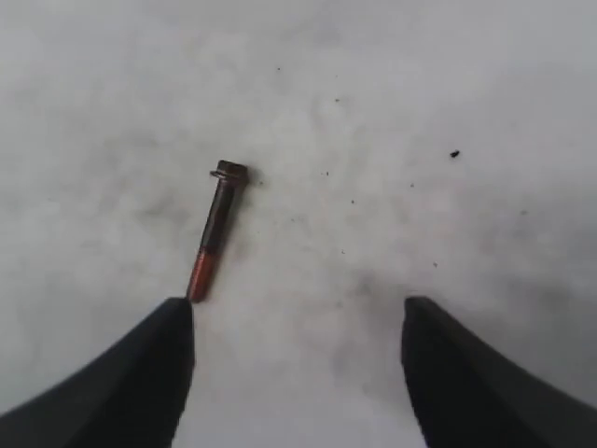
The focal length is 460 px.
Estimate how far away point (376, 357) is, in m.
0.213
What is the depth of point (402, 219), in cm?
21.9
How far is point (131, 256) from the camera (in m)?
0.258
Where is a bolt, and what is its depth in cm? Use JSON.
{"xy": [233, 175], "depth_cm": 23.4}
